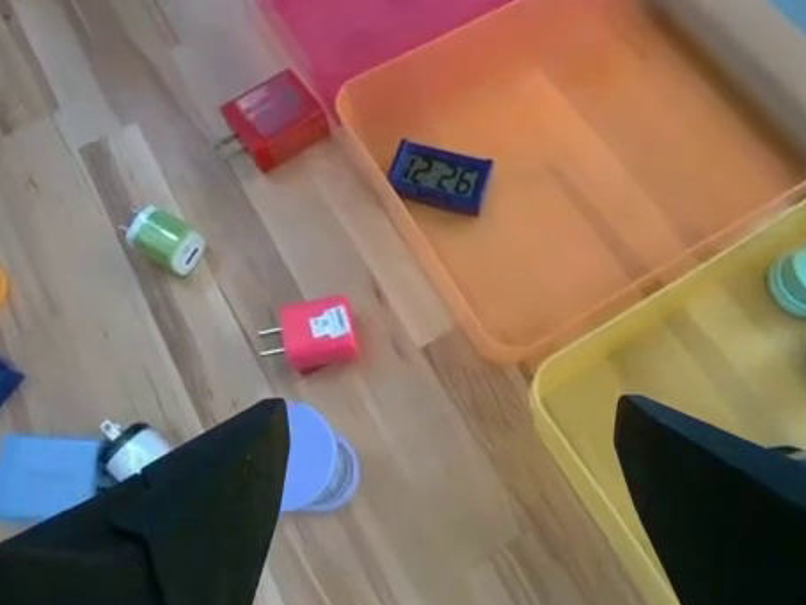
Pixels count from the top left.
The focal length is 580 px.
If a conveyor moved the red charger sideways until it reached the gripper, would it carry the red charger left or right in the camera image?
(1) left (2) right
(2) right
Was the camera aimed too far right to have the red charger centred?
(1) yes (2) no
(1) yes
